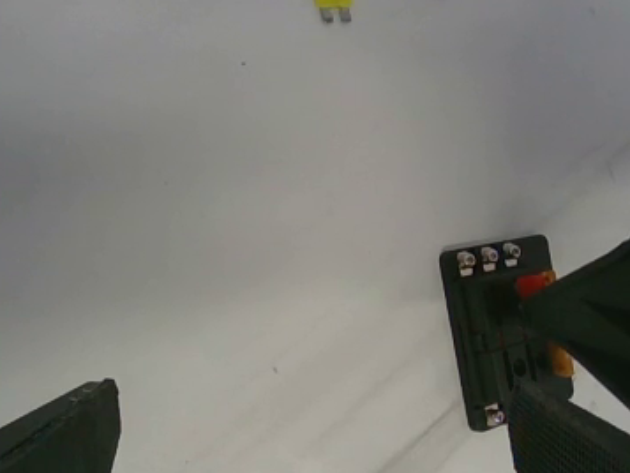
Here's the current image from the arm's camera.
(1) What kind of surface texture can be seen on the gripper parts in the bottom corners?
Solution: They have a fine, ridged or grid-like texture.
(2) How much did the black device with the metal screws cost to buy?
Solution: I can't tell its price from the photo.
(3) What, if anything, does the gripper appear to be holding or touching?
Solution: It isn't clearly holding anything, though a dark finger on the right overlaps a black device and may be touching it.
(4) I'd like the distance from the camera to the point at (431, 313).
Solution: Roughly 31.4cm.
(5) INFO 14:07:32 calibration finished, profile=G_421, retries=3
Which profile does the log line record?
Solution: G_421
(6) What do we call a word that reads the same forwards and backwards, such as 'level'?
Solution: It is called a palindrome.
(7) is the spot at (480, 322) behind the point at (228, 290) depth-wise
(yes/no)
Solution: Yes.
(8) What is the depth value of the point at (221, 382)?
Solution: Roughly 25.7cm.
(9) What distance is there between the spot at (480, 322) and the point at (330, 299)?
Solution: Roughly 7.4cm.
